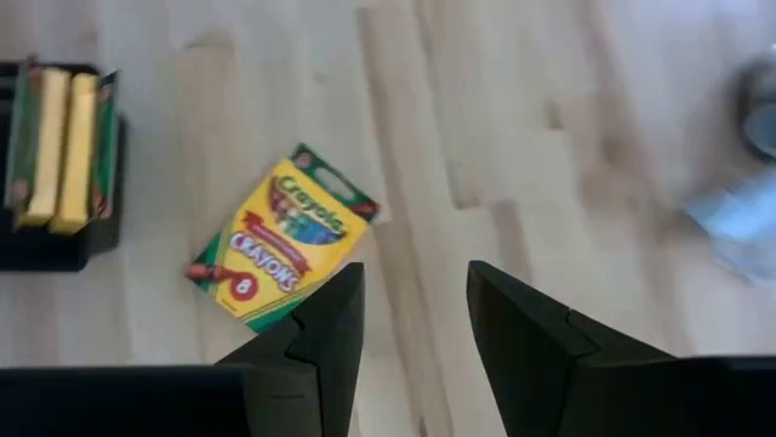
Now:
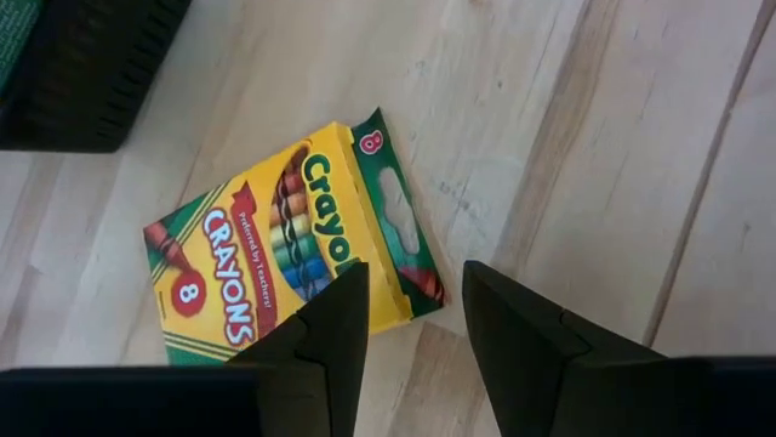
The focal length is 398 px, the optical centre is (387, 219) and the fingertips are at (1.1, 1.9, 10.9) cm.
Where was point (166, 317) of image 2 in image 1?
[236, 309]
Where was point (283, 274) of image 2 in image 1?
[299, 240]
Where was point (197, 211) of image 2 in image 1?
[220, 242]
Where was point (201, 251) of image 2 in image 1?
[239, 260]
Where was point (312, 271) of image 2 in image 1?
[313, 229]
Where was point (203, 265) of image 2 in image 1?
[244, 266]
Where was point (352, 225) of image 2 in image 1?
[322, 198]
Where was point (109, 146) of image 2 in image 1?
[112, 246]
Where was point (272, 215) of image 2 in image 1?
[274, 217]
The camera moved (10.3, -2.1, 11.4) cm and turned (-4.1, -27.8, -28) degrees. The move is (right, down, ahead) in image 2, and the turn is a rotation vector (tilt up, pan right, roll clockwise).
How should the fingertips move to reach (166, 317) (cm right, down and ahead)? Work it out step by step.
Match in image 1: (236, 309)
Lens distortion: small
Without the rotation = (236, 309) rotated by (4.1, 27.8, 28) degrees = (414, 245)
Shift in x = 414 − 166 = 248 px
Pixels from centre = 414 − 387 = 27 px
Depth = (focal length × move right − pixels from centre × move ahead) ÷ shift = (398 × 10.3 − 27 × 11.4) ÷ 248 = (4099.4 − 307.8) ÷ 248 = 3791.6 ÷ 248 = 15.3 cm
Right of the camera = (x − centre x) × depth ÷ focal length = (166 − 387) × 15.3 ÷ 398 = -8.5 cm
Down from the camera = (y − centre y) × depth ÷ focal length = (317 − 219) × 15.3 ÷ 398 = 3.8 cm
From the fingertips = (right, down, depth) − fingertips = (-8.5, 3.8, 15.3) − (1.1, 1.9, 10.9) = (-9.6, 1.9, 4.4) cm
Between the fingers? no
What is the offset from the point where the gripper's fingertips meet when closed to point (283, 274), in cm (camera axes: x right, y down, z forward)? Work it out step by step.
Match in image 1: (299, 240)
Lens distortion: small
Without the rotation = (299, 240) rotated by (4.1, 27.8, 28) degrees = (496, 215)
Shift in x = 496 − 283 = 213 px
Pixels from centre = 496 − 387 = 109 px
Depth = (focal length × move right − pixels from centre × move ahead) ÷ shift = (398 × 10.3 − 109 × 11.4) ÷ 213 = (4099.4 − 1242.6) ÷ 213 = 2856.8 ÷ 213 = 13.4 cm
Right of the camera = (x − centre x) × depth ÷ focal length = (283 − 387) × 13.4 ÷ 398 = -3.5 cm
Down from the camera = (y − centre y) × depth ÷ focal length = (274 − 219) × 13.4 ÷ 398 = 1.9 cm
From the fingertips = (right, down, depth) − fingertips = (-3.5, 1.9, 13.4) − (1.1, 1.9, 10.9) = (-4.6, 0.0, 2.5) cm
Between the fingers? no
